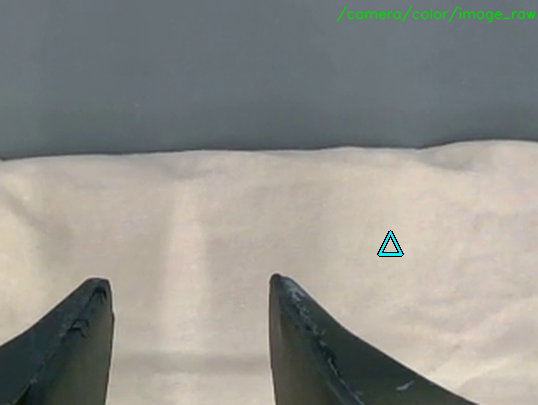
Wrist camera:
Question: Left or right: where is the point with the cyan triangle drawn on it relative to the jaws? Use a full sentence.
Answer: With the gripper as reference, the point with the cyan triangle drawn on it sits to the right.

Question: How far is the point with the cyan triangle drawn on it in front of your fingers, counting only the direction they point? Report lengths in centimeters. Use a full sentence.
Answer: The forward distance from the fingertips along the approach axis to the point with the cyan triangle drawn on it is 5.4 centimeters.

